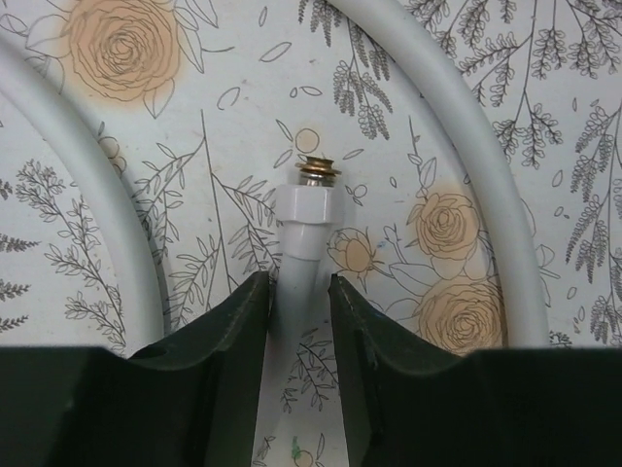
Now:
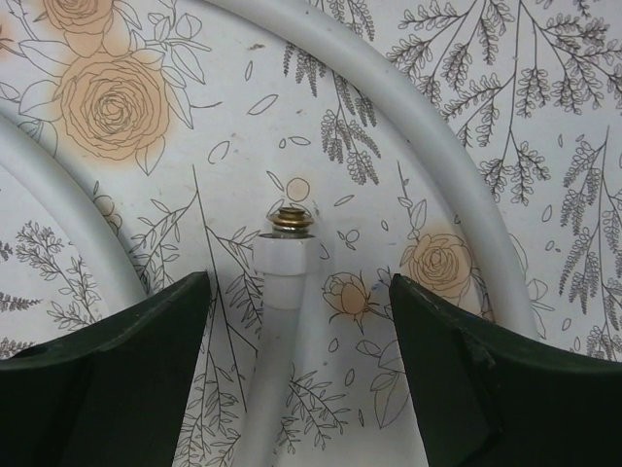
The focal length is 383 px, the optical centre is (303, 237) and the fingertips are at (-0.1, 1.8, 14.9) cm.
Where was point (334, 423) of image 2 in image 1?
[333, 384]
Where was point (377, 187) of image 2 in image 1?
[387, 142]
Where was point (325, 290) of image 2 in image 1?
[329, 245]
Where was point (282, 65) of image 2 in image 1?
[297, 12]
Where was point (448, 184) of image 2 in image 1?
[460, 140]
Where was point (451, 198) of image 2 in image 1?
[463, 158]
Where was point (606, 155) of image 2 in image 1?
[620, 121]
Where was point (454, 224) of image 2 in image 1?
[463, 184]
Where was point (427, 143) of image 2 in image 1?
[441, 97]
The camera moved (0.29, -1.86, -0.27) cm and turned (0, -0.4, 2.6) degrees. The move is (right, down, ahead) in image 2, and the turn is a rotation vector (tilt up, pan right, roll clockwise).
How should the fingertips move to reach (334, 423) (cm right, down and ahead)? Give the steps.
Same point in image 1: (333, 384)
Lens distortion: small
With the camera's turn undone = (333, 384) rotated by (0, 0.4, -2.6) degrees = (342, 383)
Parallax in y = 383 - 423 = -40 px
Pixels from centre = 383 - 237 = 146 px
Depth = (focal length * move down - pixels from centre * move ahead) / parallax = (383 * (-1.86) - 146 * (-0.27)) / (-40) = (-712.38 - (-39.42)) / (-40) = -672.96 / (-40) = 16.8 cm
Right of the camera = (x - centre x) * depth / focal length = (334 - 303) * 16.8 / 383 = 1.4 cm
Down from the camera = (y - centre y) * depth / focal length = (423 - 237) * 16.8 / 383 = 8.2 cm
From the fingertips = (right, down, depth) - fingertips = (1.4, 8.2, 16.8) - (-0.1, 1.8, 14.9) = (1.5, 6.4, 1.9) cm
Would the fingertips close on that exact spot? no
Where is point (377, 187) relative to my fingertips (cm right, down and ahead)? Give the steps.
Same point in image 1: (387, 142)
Lens distortion: small
With the camera's turn undone = (387, 142) rotated by (0, 0.4, -2.6) degrees = (385, 138)
Parallax in y = 138 - 187 = -49 px
Pixels from centre = 138 - 237 = -99 px
Depth = (focal length * move down - pixels from centre * move ahead) / parallax = (383 * (-1.86) - (-99) * (-0.27)) / (-49) = (-712.38 - 26.73) / (-49) = -739.11 / (-49) = 15.1 cm
Right of the camera = (x - centre x) * depth / focal length = (377 - 303) * 15.1 / 383 = 2.9 cm
Down from the camera = (y - centre y) * depth / focal length = (187 - 237) * 15.1 / 383 = -2.0 cm
From the fingertips = (right, down, depth) - fingertips = (2.9, -2.0, 15.1) - (-0.1, 1.8, 14.9) = (3.0, -3.8, 0.2) cm
Would the fingertips close on that exact spot? no
